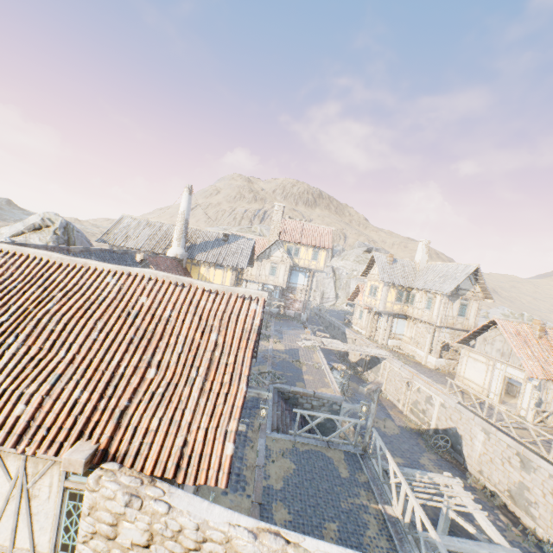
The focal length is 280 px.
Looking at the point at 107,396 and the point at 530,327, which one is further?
the point at 530,327

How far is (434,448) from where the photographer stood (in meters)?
18.3

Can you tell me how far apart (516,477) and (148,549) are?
60.7ft

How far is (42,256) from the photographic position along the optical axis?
7.55 metres

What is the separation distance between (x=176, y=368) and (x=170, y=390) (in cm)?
47

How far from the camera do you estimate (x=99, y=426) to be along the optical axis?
16.9 feet

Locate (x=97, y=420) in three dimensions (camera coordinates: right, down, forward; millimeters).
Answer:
(-3361, 2697, 5184)

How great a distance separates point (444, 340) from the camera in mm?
24859

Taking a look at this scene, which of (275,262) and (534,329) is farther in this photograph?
(275,262)

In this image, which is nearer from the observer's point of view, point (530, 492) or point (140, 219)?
point (530, 492)

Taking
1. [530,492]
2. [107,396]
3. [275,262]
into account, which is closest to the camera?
[107,396]

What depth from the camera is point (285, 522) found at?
7.57 metres

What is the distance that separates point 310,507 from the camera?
8180 mm

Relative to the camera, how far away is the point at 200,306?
7.18 m

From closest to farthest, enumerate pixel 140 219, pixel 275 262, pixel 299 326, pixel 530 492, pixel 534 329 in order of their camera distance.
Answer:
pixel 530 492 → pixel 534 329 → pixel 140 219 → pixel 299 326 → pixel 275 262

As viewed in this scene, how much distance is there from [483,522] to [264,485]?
7.45 meters

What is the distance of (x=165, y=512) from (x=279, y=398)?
11.5m

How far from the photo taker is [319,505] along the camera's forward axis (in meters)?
8.33

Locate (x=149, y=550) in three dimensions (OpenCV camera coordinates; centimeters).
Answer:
(-193, 418, 421)

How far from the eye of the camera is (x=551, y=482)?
12.8m

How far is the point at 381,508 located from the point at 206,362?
24.5ft

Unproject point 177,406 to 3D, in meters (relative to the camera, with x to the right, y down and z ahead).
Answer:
(-1.97, 2.59, 5.52)

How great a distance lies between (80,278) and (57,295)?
64 cm
